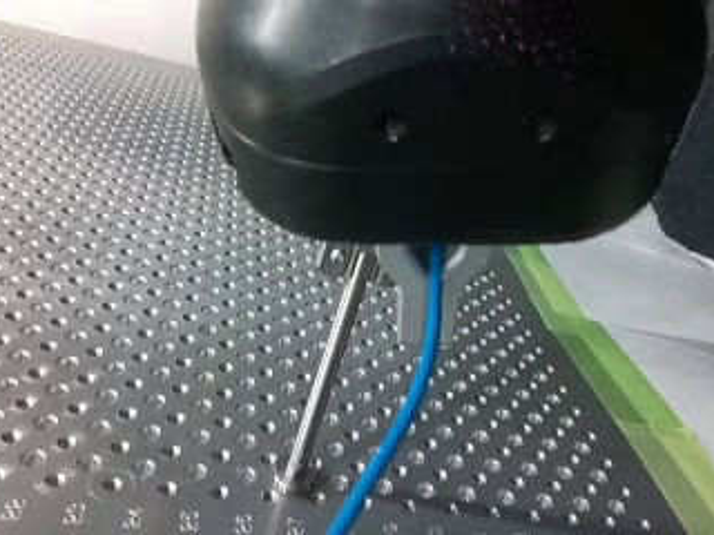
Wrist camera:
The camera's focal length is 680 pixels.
Less than 0.1 m from the camera: is that where the thin upright metal post at (329,366) is? Write 1 for yes and 0 for no.
Answer: 0
does pixel (148,460) sit further than 0.2 m away from the lens
Write 1 for yes and 0 for no.
Answer: 1
Could you estimate how far pixel (239,306) is from the camera? Round it. Use a full sentence.
Answer: Pixel (239,306) appears at a camera distance of 0.39 m.
Would you say pixel (536,250) or pixel (97,239) is farther from the camera? Use a full sentence.
Answer: Of pixel (536,250) and pixel (97,239), the one sitting further away is pixel (536,250).
Using depth, how far is the thin upright metal post at (329,366) from pixel (97,239)? Round it. Use a full sentence.
Answer: The real-world distance between the thin upright metal post at (329,366) and pixel (97,239) is approximately 0.22 m.
Find the depth of pixel (353,388). Round it. Use a full sentence.
Answer: The photo places pixel (353,388) at a depth of 0.35 m.
Estimate the distance from the camera to pixel (70,112). Round it. Use a full sentence.
Answer: The depth at pixel (70,112) is 0.58 m.
how far away is pixel (108,319) from the camera in this shot
Round it. Use a full sentence.
Answer: The estimated depth of pixel (108,319) from the camera is 0.35 m.
